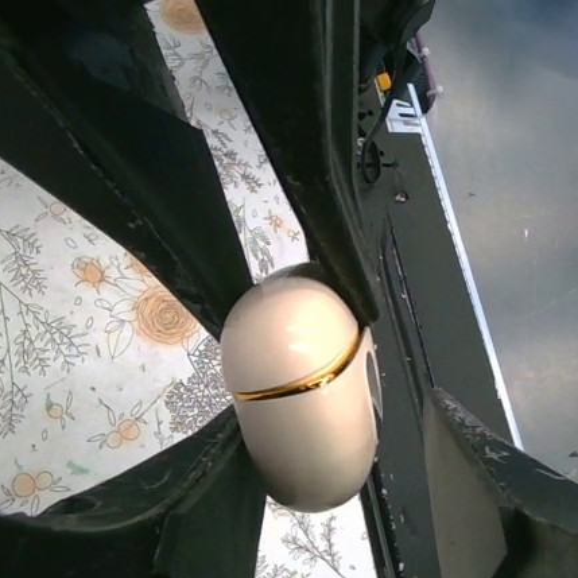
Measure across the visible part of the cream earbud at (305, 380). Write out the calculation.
True size ≈ 4.5 cm
Edges: (272, 275), (344, 502)
Size in pixels = √((344 − 272)² + (502 − 275)²) = 238 px
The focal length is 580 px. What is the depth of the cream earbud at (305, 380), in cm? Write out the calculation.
Depth = focal length × true size / size in pixels = 580 × 4.5 / 238 = 11.0 cm
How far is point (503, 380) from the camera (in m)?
0.471
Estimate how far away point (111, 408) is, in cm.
34.5
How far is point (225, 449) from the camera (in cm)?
10.1
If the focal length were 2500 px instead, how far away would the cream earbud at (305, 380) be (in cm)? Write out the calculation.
Depth = focal length × true size / size in pixels = 2500 × 4.5 / 238 = 47.3 cm
